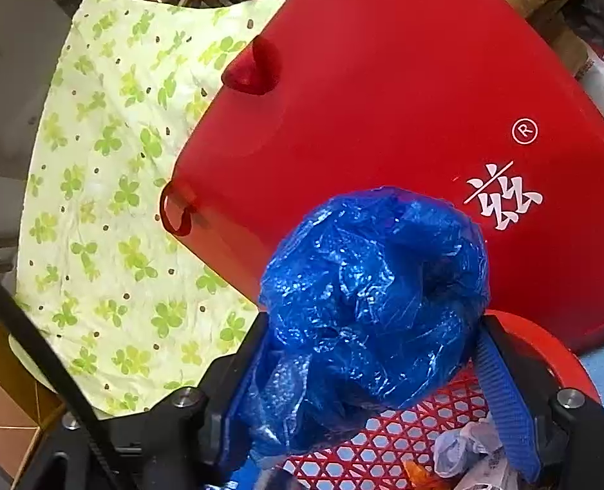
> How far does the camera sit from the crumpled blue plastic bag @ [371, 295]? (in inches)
4
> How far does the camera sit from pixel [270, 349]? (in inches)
4
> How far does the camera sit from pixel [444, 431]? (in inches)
10
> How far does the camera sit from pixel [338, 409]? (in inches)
4
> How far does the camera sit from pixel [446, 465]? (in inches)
9
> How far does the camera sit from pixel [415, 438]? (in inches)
11
